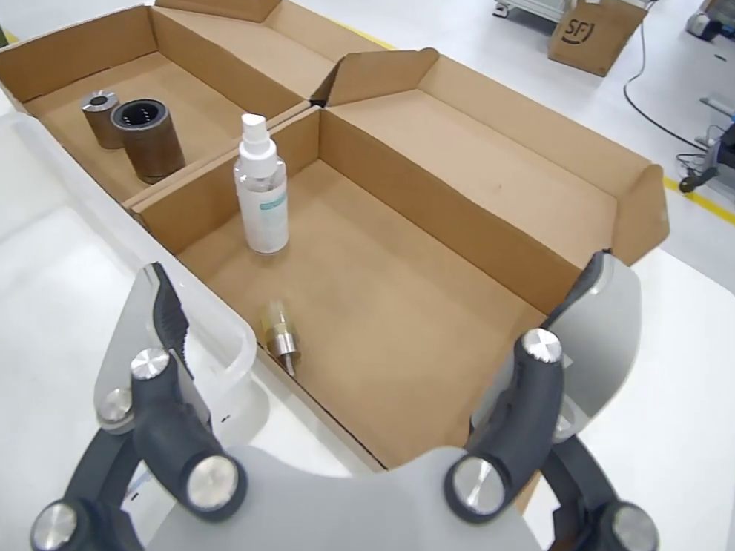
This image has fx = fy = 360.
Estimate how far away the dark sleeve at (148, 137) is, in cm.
33.4
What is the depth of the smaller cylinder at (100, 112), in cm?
37.9
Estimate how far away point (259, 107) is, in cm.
43.5
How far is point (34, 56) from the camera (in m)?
0.403
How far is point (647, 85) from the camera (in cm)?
209.0
